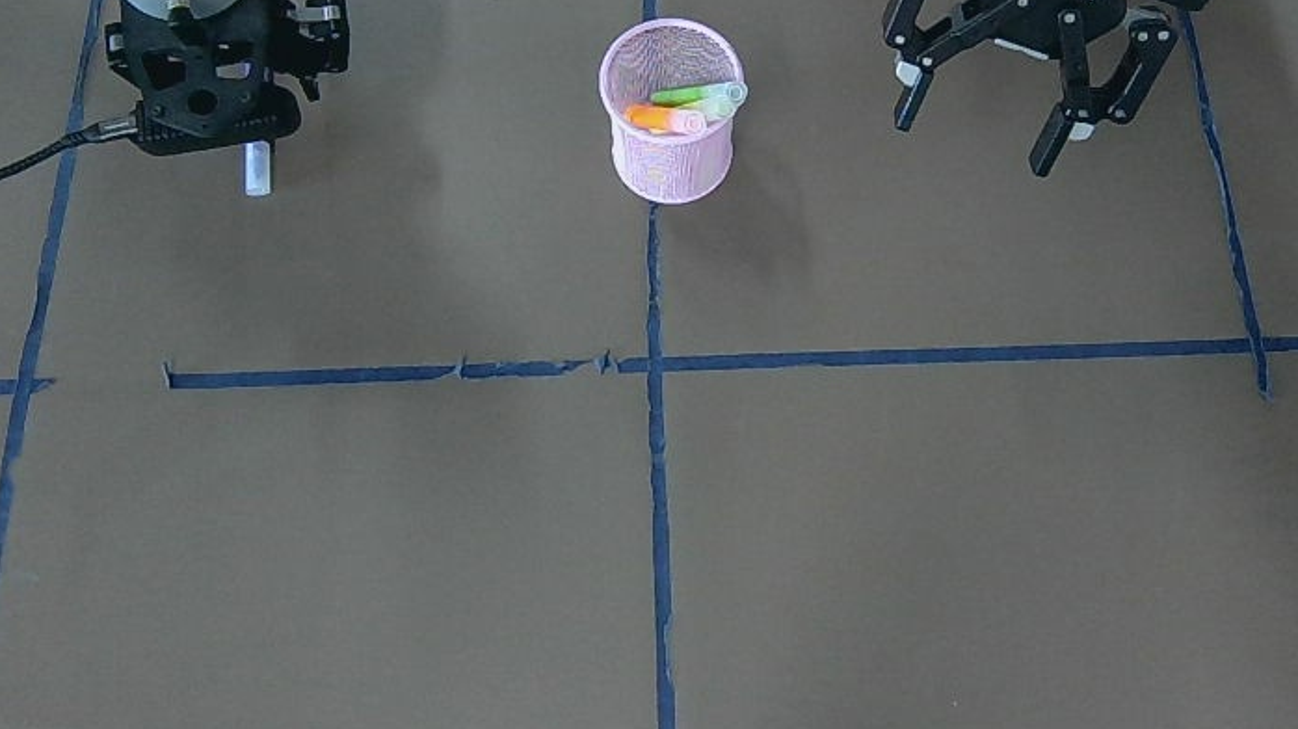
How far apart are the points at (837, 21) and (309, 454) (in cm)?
47.1
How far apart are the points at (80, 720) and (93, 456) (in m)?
0.154
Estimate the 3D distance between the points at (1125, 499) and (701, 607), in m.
0.275
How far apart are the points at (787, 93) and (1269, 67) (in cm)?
35.7
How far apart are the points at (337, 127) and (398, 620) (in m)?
0.336
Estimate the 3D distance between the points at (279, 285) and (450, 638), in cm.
25.8
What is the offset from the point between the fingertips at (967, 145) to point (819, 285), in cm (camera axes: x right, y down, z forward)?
-7.3, 8.6, 15.3
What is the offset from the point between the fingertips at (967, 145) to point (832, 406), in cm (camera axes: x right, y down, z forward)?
-6.6, 16.2, 12.1
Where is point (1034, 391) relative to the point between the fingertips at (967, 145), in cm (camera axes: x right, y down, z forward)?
6.7, 15.4, 13.3
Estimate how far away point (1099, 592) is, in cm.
78.4
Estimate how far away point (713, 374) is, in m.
0.835
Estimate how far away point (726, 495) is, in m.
0.800
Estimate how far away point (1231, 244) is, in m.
0.885
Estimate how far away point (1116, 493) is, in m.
0.812
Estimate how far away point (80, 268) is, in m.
0.842
